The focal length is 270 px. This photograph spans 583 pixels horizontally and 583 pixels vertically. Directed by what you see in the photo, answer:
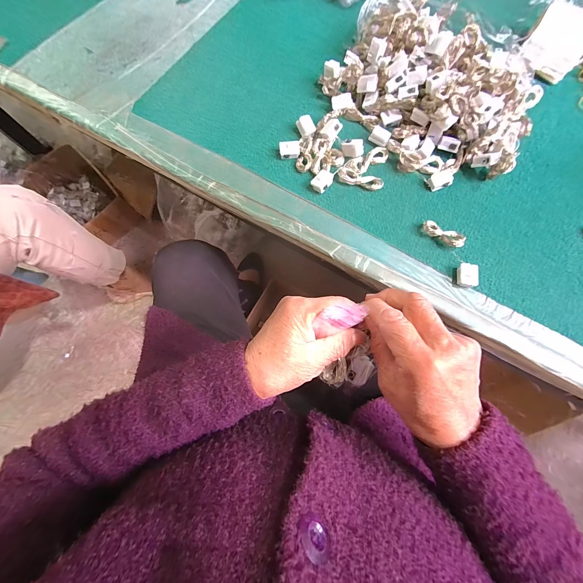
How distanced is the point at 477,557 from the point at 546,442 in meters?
0.98

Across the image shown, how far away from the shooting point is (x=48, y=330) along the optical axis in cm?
88.1

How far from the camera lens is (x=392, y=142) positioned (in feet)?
1.24

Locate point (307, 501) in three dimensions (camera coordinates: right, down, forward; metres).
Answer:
(0.010, 0.136, 0.175)

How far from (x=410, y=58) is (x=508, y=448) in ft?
1.52

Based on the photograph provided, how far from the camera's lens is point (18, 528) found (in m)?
0.17

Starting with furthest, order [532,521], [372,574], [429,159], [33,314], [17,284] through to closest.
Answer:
[33,314], [17,284], [429,159], [532,521], [372,574]

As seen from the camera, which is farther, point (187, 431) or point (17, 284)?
point (17, 284)

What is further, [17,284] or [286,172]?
[17,284]

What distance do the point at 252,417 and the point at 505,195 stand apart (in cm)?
44.2

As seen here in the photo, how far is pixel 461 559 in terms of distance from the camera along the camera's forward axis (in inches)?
7.35

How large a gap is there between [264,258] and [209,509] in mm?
799

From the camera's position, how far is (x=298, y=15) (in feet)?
1.53

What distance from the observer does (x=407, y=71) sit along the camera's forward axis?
372 millimetres

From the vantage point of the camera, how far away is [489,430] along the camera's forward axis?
0.642 feet

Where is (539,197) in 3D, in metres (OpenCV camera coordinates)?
(0.350, -0.133, 0.382)

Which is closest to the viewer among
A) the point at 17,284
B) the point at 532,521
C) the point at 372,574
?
the point at 372,574

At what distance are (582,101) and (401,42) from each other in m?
0.31

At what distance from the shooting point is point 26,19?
43.9cm

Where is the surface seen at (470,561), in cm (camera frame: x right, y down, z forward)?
(12.7, 19.1, 19.1)

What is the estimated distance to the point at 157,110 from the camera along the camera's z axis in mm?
401

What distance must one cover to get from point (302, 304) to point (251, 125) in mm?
322

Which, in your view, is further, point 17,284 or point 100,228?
point 100,228
